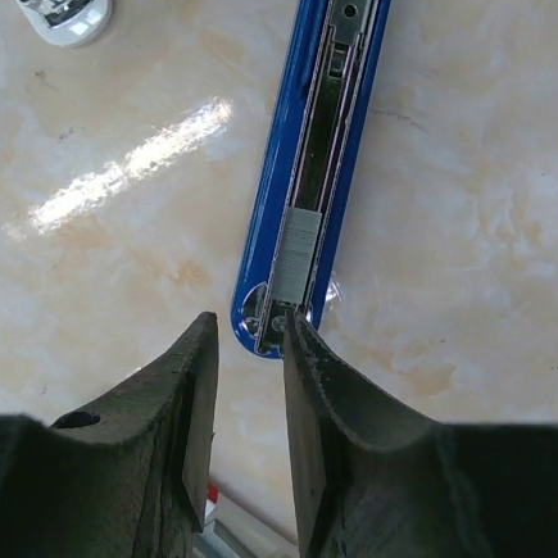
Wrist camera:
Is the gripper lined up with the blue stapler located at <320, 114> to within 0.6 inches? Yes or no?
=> no
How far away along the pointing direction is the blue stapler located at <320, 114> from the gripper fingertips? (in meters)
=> 0.064
